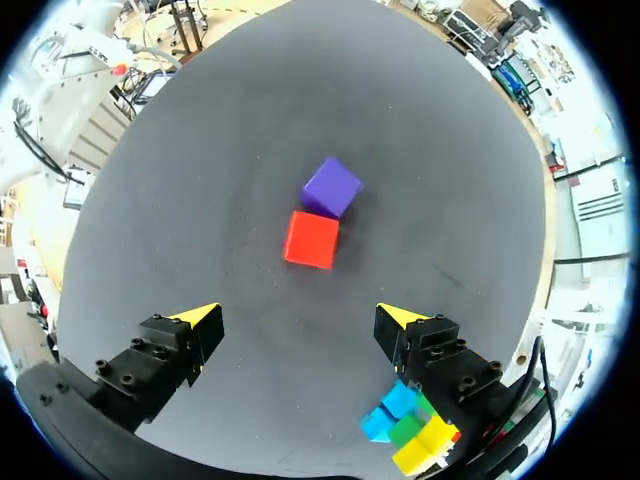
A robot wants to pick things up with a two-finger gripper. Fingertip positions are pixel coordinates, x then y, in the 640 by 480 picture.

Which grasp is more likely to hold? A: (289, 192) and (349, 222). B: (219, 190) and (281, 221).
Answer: A

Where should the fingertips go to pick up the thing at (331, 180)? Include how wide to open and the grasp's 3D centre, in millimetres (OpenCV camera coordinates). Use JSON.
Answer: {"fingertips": [[281, 203], [348, 229]], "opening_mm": 52, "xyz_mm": [6, -12, 150]}

